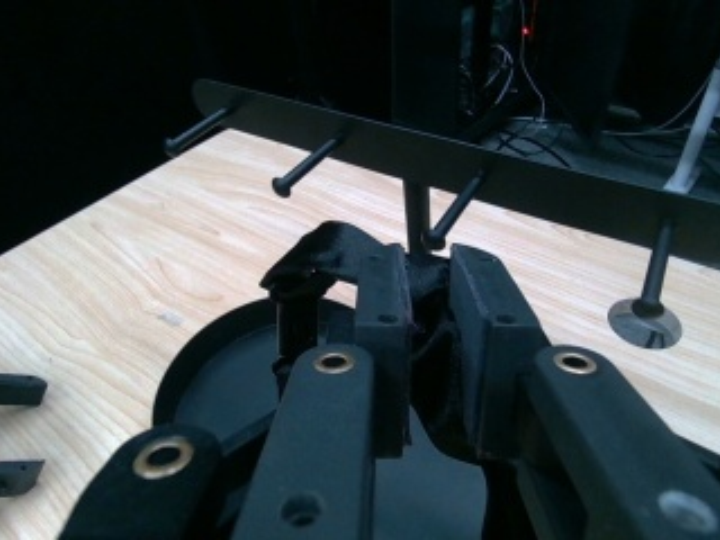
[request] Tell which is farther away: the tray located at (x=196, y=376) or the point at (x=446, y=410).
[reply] The tray located at (x=196, y=376)
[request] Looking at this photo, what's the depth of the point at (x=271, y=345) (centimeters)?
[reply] 37.3cm
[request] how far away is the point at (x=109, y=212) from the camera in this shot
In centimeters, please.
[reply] 54.5cm
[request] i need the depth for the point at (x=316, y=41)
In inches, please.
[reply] 57.9in
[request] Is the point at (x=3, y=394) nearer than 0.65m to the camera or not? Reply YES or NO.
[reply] YES
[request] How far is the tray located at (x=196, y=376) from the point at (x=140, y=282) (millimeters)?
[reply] 140mm
